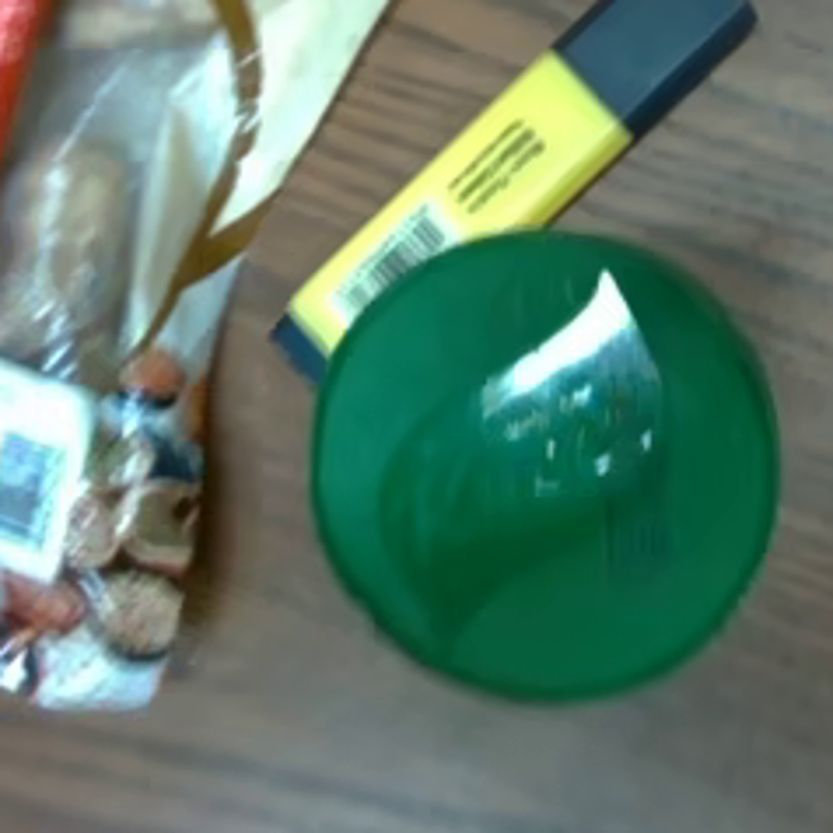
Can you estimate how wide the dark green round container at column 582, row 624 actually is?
2.5 inches
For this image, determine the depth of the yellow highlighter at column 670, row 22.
8.5 inches
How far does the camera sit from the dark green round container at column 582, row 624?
6.0 inches
